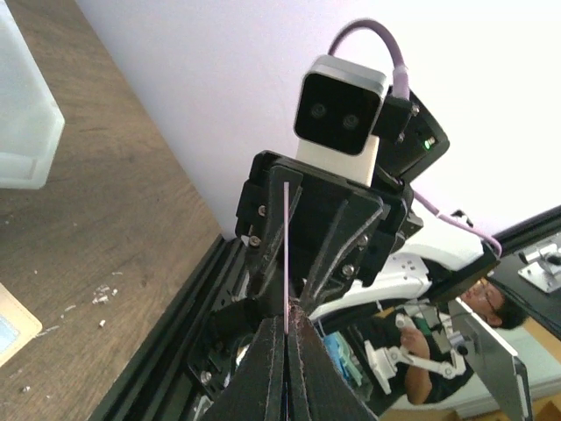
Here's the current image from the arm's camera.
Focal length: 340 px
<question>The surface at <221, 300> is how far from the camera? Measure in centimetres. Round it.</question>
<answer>Around 55 centimetres</answer>
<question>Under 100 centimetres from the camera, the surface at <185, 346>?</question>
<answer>Yes</answer>
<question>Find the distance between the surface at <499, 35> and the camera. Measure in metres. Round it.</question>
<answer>Around 0.63 metres</answer>
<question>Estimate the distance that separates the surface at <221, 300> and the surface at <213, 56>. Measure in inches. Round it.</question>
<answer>Around 19 inches</answer>
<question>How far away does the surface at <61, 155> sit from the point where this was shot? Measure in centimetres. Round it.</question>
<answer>Around 40 centimetres</answer>
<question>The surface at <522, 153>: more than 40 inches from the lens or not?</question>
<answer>No</answer>
